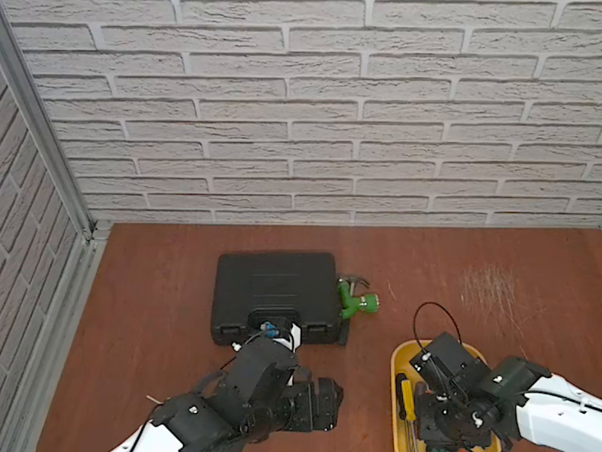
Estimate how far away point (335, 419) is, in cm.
70.8
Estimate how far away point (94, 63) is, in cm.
97.3
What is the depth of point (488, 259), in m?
1.182
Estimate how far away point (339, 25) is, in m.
0.922
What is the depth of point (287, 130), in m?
1.083
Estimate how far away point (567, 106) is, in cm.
104.4
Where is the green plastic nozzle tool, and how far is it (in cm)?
(351, 305), 106.6 cm
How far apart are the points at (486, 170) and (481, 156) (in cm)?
4.4
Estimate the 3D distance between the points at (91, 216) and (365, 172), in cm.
62.7
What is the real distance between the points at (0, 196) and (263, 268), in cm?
47.6
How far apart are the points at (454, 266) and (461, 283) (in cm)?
5.2
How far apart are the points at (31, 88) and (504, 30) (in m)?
0.832
